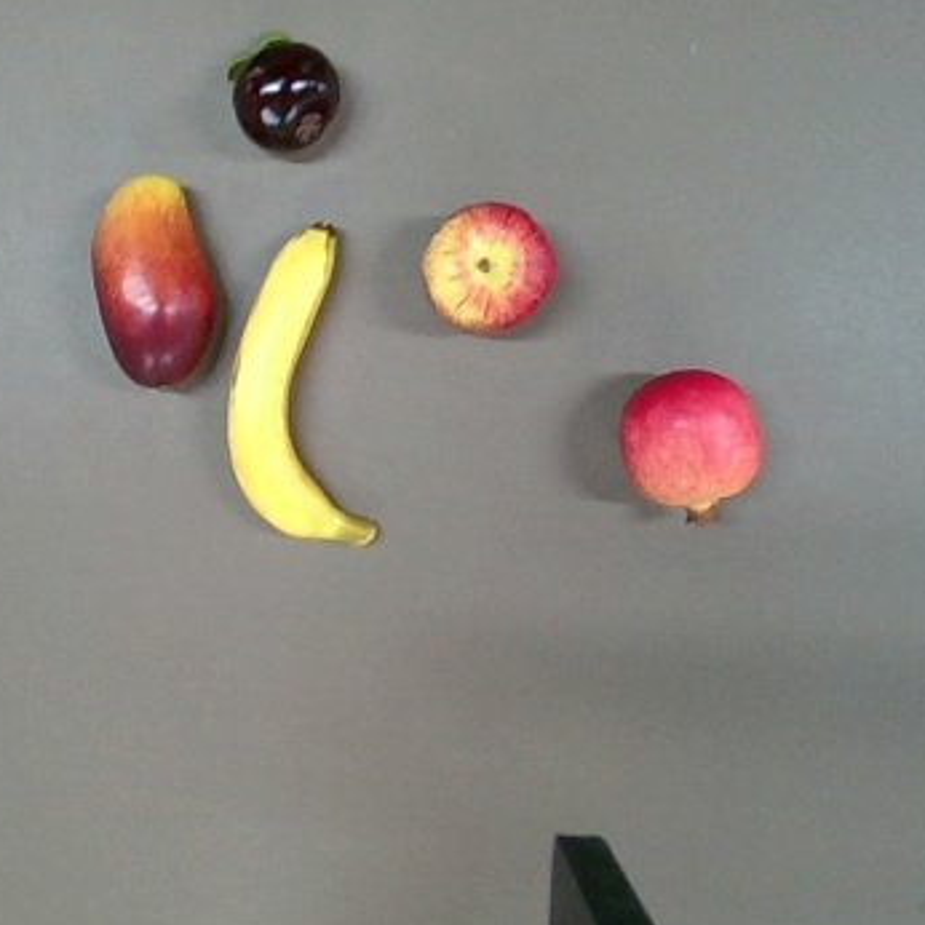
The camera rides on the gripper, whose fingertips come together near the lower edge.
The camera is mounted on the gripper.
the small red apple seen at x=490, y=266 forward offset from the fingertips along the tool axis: 40.8 centimeters
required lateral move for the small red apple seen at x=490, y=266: right
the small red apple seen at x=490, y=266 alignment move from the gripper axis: right 10.6 centimeters, up 15.2 centimeters
